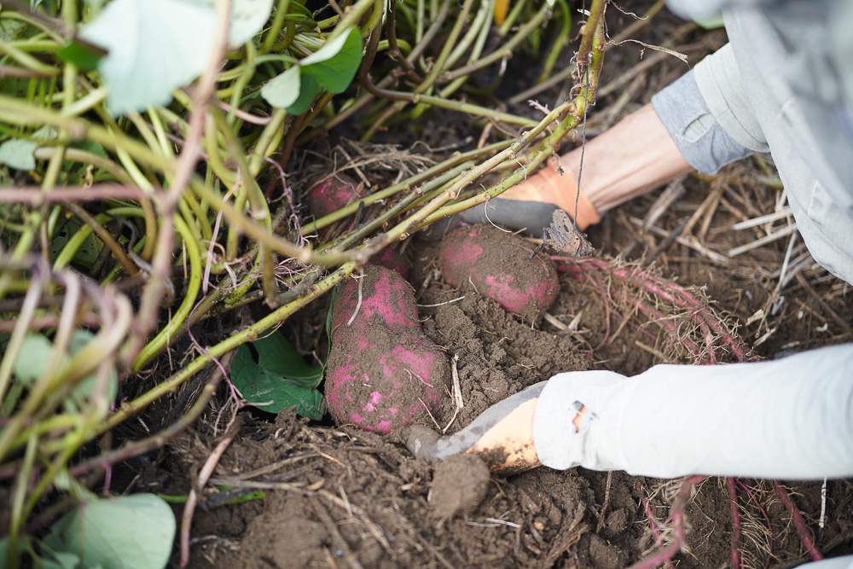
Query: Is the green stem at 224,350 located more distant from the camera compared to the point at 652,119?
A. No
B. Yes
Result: A
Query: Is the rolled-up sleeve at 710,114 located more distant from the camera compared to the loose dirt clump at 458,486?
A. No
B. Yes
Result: B
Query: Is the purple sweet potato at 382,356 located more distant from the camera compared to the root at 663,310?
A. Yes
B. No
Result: B
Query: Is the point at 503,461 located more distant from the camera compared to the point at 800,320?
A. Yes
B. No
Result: B
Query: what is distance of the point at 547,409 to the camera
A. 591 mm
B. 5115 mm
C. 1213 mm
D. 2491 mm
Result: A
